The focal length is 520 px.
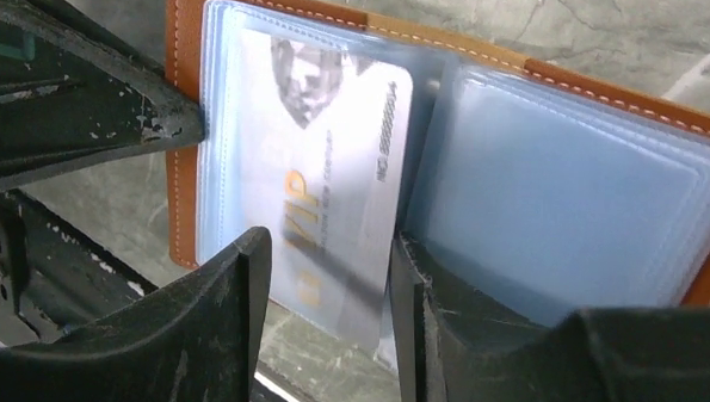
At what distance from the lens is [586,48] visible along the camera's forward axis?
11.6 cm

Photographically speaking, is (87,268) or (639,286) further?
(87,268)

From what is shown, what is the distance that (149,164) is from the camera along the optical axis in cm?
21.1

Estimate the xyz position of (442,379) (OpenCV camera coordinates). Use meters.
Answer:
(0.011, 0.023, 0.069)

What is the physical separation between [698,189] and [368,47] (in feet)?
0.250

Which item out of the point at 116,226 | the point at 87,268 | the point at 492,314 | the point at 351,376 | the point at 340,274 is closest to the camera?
the point at 492,314

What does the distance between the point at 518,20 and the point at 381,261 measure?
0.070 m

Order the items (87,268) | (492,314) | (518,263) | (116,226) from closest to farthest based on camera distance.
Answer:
(492,314) → (518,263) → (116,226) → (87,268)

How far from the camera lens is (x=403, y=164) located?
0.127m

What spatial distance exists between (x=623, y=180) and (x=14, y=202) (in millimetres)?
297

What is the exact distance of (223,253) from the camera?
0.124 m

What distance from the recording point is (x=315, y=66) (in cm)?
12.7

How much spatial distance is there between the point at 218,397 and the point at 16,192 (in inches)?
9.83

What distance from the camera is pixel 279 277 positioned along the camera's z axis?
0.536 feet

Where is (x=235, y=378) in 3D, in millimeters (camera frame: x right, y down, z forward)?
(-25, 36, 107)

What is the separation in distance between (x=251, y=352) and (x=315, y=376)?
0.086 m

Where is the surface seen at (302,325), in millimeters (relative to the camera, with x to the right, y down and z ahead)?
(-20, 46, 196)

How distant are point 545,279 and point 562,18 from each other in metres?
0.061

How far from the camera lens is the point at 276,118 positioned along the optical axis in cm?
14.0

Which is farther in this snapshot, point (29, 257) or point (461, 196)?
point (29, 257)

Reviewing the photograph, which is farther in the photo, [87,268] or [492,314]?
[87,268]

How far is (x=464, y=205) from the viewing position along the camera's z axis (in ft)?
0.431

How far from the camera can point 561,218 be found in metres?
0.118
